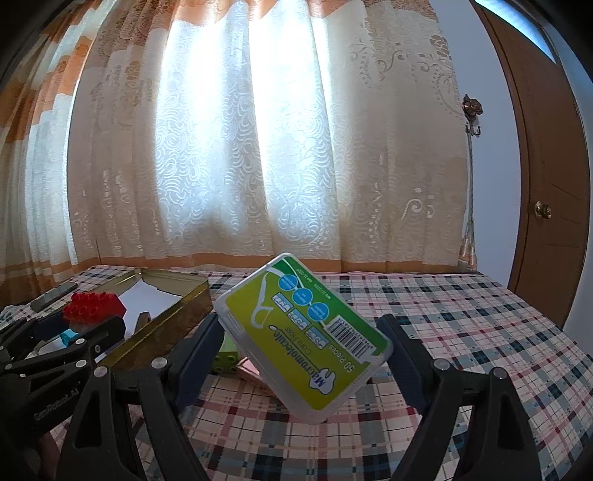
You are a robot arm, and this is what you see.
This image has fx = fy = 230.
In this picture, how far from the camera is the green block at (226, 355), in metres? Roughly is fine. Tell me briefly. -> 0.21 m.
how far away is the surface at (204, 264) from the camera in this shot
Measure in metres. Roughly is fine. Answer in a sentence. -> I'd say 0.53 m.
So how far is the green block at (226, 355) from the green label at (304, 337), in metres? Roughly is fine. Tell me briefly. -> Close to 0.16 m.
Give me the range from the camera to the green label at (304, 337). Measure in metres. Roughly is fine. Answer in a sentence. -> I'd say 0.09 m.
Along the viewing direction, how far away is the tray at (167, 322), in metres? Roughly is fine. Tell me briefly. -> About 0.24 m.
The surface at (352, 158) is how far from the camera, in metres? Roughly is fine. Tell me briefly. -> Depth: 0.42 m.
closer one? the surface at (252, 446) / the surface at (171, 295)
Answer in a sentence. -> The surface at (252, 446) sits closer.
